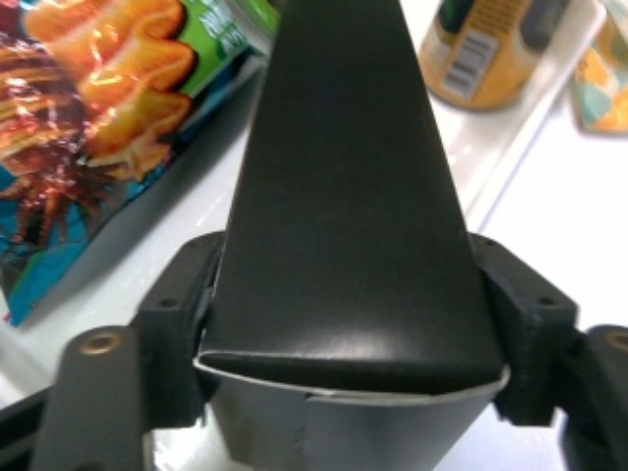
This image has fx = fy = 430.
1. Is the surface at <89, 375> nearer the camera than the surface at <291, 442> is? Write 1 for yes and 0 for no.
1
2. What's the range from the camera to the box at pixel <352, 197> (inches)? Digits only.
3.7
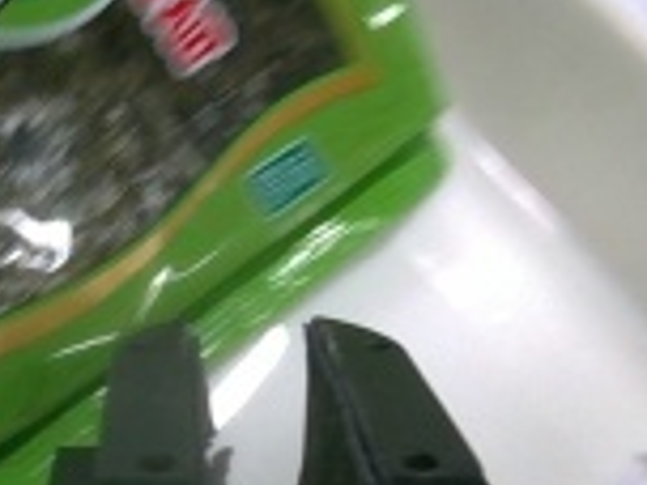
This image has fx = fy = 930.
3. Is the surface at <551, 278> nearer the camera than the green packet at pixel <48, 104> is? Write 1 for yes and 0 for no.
0
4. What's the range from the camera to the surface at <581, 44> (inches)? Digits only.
6.4
